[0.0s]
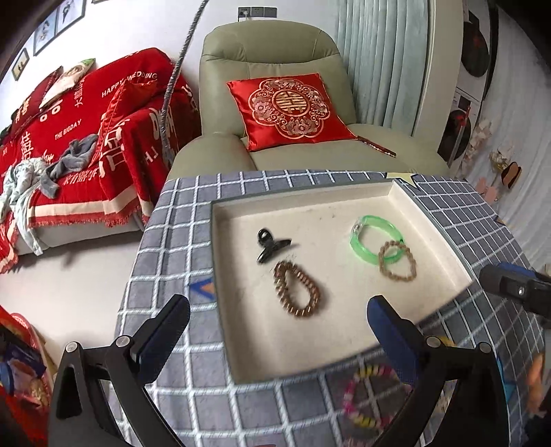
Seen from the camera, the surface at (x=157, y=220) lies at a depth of 27.7 centimeters.
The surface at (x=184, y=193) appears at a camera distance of 32.7 centimeters.
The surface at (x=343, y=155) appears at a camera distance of 62.0 centimeters.
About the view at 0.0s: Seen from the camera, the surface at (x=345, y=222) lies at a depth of 28.0 centimeters.
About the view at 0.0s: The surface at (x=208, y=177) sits 35.3 centimeters from the camera.
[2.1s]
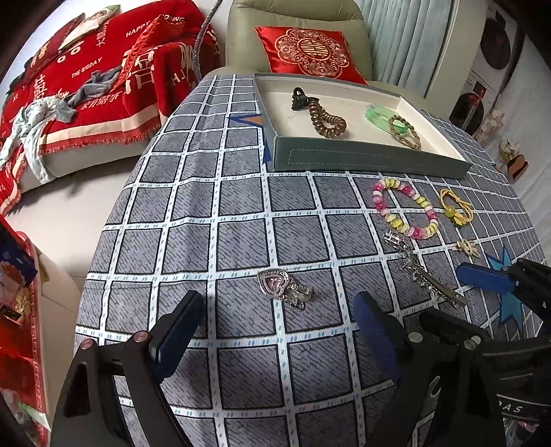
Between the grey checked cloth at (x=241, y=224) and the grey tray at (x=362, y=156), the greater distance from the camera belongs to the grey tray.
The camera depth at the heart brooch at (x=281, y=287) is 12.3 centimeters.
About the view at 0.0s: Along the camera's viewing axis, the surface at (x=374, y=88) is 84.3 centimeters out.
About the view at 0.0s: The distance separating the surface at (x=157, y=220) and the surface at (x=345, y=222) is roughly 26.9 centimeters.
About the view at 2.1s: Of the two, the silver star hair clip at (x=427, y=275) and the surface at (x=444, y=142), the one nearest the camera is the silver star hair clip at (x=427, y=275).
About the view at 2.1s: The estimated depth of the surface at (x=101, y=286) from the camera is 10.9 centimeters.
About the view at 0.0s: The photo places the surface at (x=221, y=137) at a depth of 66.8 centimeters.
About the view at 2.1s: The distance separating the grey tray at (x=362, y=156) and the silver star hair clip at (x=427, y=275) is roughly 11.8 centimeters.
